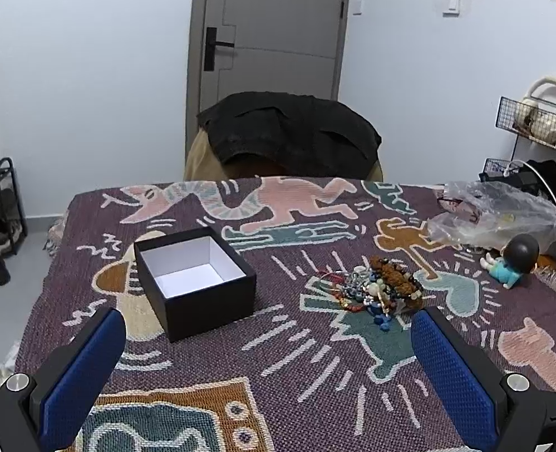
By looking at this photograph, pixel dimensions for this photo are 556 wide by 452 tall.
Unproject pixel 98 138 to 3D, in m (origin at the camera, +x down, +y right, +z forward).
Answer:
(-0.453, -0.946, 1.595)

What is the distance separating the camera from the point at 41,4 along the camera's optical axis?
1.12 m

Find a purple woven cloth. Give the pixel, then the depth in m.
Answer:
(308, 401), 0.287 m

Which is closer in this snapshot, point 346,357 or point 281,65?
point 346,357

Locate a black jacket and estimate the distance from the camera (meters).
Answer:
[291,136], 0.862 meters

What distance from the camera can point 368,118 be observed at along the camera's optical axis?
168.5cm

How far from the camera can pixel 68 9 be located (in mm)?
1202

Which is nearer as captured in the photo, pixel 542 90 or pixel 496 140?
pixel 542 90

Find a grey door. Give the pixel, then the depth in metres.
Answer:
(280, 5), 1.571 metres

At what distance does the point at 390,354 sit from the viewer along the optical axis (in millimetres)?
344

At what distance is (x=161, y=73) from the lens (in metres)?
1.56

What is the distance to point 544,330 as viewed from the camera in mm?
371

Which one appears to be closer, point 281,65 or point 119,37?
point 119,37

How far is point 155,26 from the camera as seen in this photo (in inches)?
56.01

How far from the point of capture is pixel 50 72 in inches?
52.11

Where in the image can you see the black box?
(197, 284)

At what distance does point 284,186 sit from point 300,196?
37 millimetres

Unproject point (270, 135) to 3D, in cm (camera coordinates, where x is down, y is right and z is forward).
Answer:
(-22.3, -1.7, 83.0)

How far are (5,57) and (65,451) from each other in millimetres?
1872

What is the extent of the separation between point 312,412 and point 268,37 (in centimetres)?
180.4

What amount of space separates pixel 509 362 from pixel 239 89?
1.75 metres
